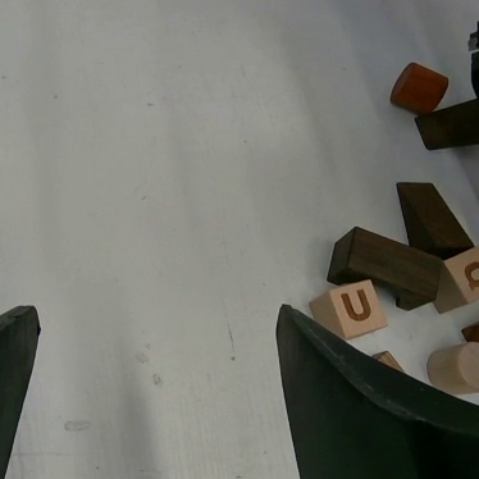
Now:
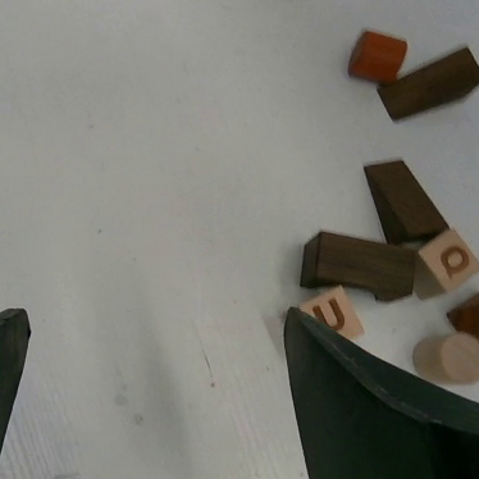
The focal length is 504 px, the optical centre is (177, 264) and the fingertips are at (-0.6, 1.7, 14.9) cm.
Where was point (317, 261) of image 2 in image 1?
[349, 253]
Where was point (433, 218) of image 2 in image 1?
[459, 235]
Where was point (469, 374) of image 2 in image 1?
out of view
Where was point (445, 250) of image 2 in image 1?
[469, 264]
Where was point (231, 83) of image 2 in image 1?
[283, 90]
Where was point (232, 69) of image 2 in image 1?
[285, 78]
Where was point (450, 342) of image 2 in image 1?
[467, 349]
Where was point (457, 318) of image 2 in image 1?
[473, 331]
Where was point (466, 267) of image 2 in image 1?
out of view
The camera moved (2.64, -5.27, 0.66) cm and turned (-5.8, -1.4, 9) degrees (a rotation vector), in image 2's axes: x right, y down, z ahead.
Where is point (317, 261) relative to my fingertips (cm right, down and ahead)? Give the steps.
In image 1: (349, 253)
Lens distortion: small
Without the rotation = (349, 253) rotated by (5.8, 1.4, -9) degrees = (357, 173)
Parallax in y = 173 − 261 = -88 px
Pixels from centre = 173 − 264 = -91 px
Depth = (focal length × move down − pixels from centre × move ahead) / parallax = (504 × (-5.27) − (-91) × 0.66) / (-88) = (-2656.08 − (-60.06)) / (-88) = -2596.02 / (-88) = 29.5 cm
Right of the camera = (x − centre x) × depth / focal length = (317 − 177) × 29.5 / 504 = 8.2 cm
Down from the camera = (y − centre y) × depth / focal length = (261 − 264) × 29.5 / 504 = -0.2 cm
Offset = (right, down, depth) − fingertips = (8.2, -0.2, 29.5) − (-0.6, 1.7, 14.9) = (8.8, -1.9, 14.6) cm
If I closed now, would that point be between the fingertips? no
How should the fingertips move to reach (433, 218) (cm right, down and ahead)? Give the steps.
In image 1: (459, 235)
Lens distortion: small
Without the rotation = (459, 235) rotated by (5.8, 1.4, -9) degrees = (468, 136)
Parallax in y = 136 − 218 = -82 px
Pixels from centre = 136 − 264 = -128 px
Depth = (focal length × move down − pixels from centre × move ahead) / parallax = (504 × (-5.27) − (-128) × 0.66) / (-82) = (-2656.08 − (-84.48)) / (-82) = -2571.6 / (-82) = 31.4 cm
Right of the camera ≈ 16.1 cm
Down from the camera ≈ -2.9 cm
Offset = (right, down, depth) − fingertips = (16.1, -2.9, 31.4) − (-0.6, 1.7, 14.9) = (16.7, -4.6, 16.5) cm
If I closed now, would that point be between the fingertips? no
